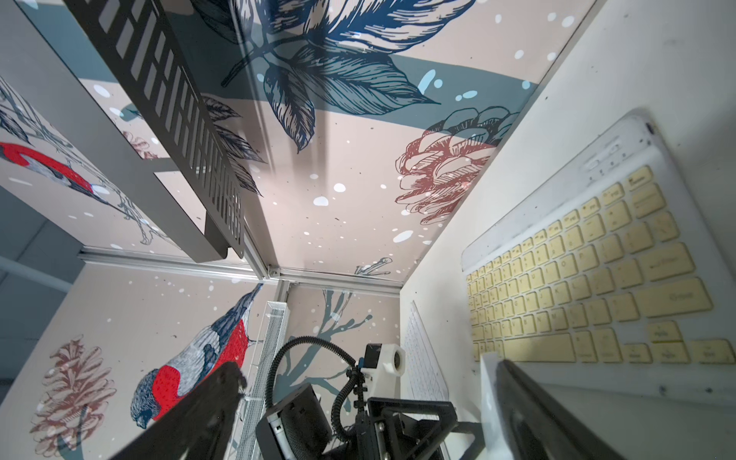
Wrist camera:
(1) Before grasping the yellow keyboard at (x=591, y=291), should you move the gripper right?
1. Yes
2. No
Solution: 1
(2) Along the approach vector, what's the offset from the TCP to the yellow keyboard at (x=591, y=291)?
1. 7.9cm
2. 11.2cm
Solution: 1
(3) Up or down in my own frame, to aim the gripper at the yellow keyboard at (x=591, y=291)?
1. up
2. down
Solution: 2
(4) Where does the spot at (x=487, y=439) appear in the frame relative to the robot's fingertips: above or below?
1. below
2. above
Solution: 1
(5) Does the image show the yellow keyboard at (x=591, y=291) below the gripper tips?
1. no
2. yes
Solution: 1
